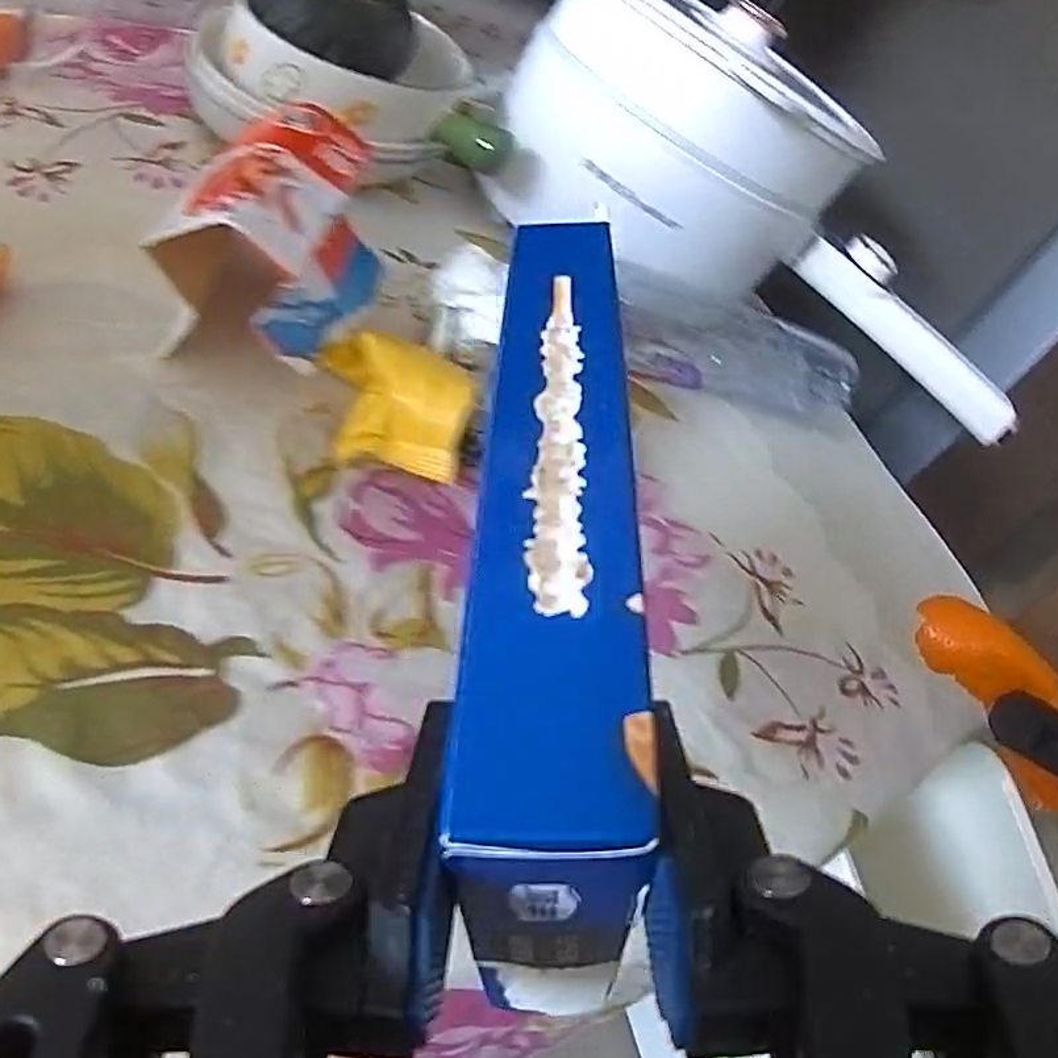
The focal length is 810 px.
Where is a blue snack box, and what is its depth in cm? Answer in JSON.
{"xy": [548, 803], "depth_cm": 8.8}
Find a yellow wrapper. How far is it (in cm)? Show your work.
Position in the image: (408, 417)
Edges: (381, 461), (405, 340)
Size in pixels = sqrt((405 - 381)**2 + (461 - 340)**2) = 123 px
Actual size ~ 4.1 cm
Depth = focal length * actual size / size in pixels = 810 * 4.1 / 123 = 27.0 cm
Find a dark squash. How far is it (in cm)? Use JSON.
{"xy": [328, 7], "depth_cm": 35.2}
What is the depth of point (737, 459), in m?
0.46
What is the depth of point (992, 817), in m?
0.49
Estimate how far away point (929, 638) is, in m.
0.24
